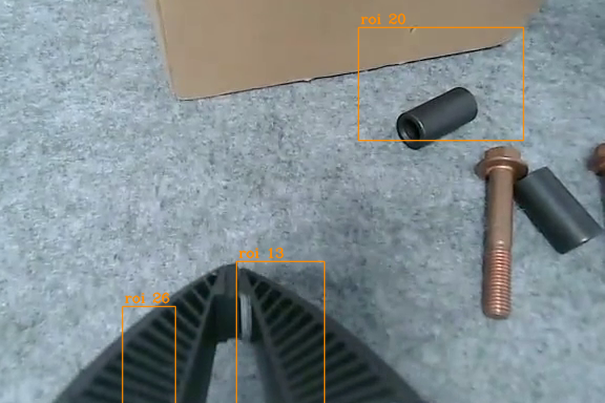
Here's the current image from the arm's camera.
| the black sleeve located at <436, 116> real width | 1.6 centimetres |
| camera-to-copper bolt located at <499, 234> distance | 18.3 centimetres |
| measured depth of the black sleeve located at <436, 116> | 20.1 centimetres |
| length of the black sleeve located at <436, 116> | 3.6 centimetres |
